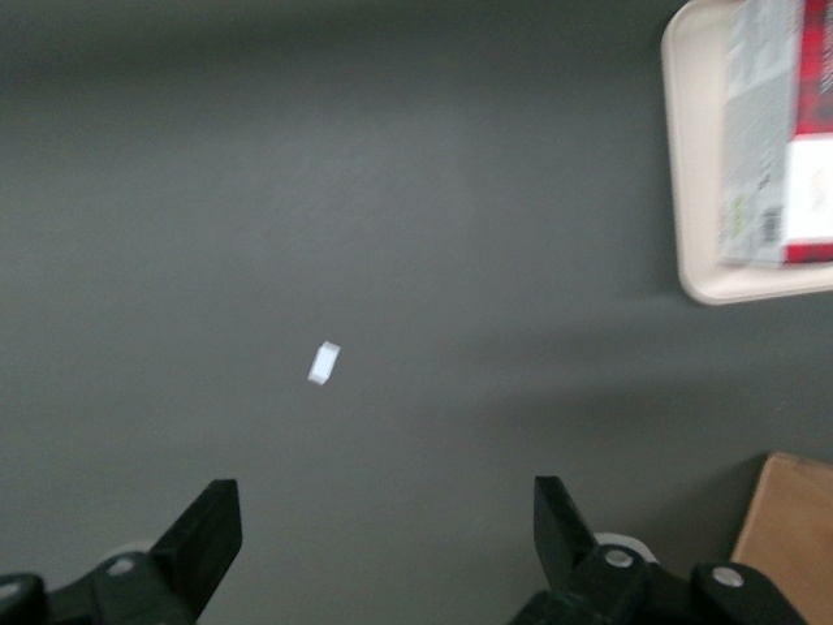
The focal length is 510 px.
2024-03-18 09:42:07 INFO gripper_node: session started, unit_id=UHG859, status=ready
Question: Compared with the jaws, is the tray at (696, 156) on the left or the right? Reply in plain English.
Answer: To grasp the tray at (696, 156), the jaws have to slide right.

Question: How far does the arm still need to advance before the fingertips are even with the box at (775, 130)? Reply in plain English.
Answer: In the gripper's forward direction, the gap from the tips to the box at (775, 130) measures 9.7 in.

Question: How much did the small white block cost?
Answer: Can't tell from the photo

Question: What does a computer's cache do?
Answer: It keeps often-used data close at hand so it can be reached faster.

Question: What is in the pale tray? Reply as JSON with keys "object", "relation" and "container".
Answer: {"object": "red, white and grey box", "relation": "in", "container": "pale tray"}

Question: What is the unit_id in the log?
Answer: UHG859

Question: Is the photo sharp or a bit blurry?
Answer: A bit blurry

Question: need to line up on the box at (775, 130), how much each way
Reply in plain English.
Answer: Pointing the fingers straight at the box at (775, 130) calls for a shift of 11.2 in right and 6.2 in up.

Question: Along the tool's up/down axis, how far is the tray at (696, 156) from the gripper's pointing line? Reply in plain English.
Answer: Aligning the fingers with the tray at (696, 156), as seen in the wrist camera, takes a vertical move of 5.9 in up.

